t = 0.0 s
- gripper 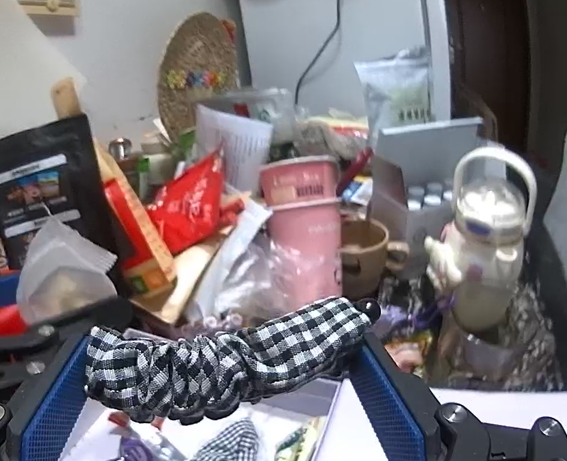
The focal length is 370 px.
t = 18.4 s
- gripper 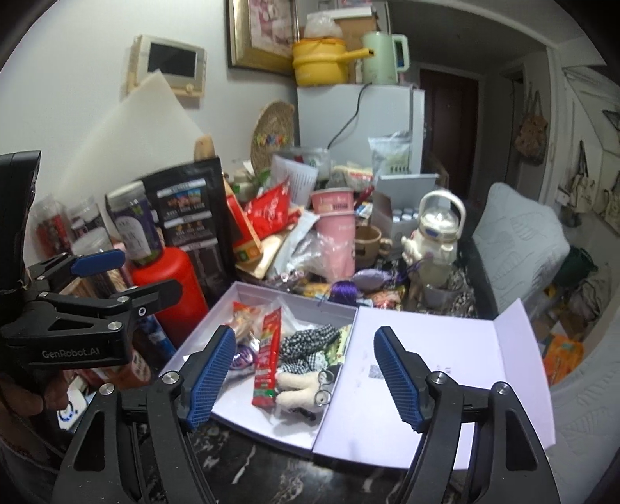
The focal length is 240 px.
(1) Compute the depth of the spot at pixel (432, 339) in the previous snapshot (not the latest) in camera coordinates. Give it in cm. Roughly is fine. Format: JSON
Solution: {"value_cm": 34}
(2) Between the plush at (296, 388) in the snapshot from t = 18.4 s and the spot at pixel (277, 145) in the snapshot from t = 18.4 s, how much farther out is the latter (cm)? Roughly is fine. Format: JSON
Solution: {"value_cm": 41}
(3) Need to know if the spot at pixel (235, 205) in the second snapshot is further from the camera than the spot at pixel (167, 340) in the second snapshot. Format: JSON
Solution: {"value": true}
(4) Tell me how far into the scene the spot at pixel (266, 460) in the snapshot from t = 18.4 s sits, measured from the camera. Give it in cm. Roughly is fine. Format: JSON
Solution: {"value_cm": 21}
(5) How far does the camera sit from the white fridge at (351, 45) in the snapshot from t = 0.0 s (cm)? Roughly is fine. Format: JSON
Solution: {"value_cm": 79}
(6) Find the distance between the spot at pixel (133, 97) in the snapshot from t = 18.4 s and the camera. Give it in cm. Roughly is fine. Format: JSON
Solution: {"value_cm": 32}
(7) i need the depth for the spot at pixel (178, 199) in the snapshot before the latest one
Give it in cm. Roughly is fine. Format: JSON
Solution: {"value_cm": 48}
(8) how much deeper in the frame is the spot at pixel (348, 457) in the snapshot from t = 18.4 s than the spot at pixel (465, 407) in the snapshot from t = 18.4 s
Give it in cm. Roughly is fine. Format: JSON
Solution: {"value_cm": 11}
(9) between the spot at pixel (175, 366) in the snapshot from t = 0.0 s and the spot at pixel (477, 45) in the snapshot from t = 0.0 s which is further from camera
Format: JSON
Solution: {"value": "spot at pixel (477, 45) in the snapshot from t = 0.0 s"}
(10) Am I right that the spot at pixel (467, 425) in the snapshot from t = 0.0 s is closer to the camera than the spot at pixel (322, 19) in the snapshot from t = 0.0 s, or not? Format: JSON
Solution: {"value": true}
